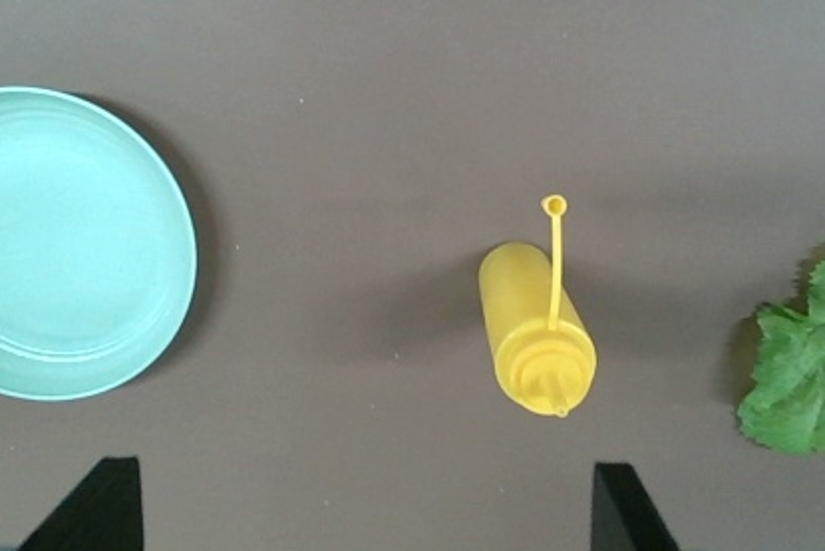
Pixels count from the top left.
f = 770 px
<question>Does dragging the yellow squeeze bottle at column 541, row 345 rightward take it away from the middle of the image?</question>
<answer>yes</answer>
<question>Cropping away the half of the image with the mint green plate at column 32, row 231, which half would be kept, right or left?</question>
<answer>right</answer>
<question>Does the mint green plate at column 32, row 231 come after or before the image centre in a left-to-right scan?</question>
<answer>before</answer>
